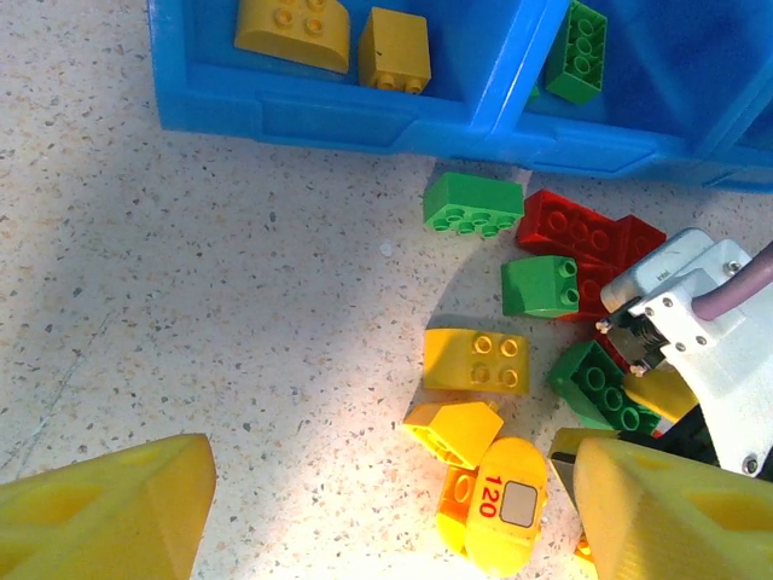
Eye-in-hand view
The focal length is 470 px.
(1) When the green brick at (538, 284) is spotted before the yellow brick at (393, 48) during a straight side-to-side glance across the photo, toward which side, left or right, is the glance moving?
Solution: left
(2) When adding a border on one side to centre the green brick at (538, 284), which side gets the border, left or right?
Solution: right
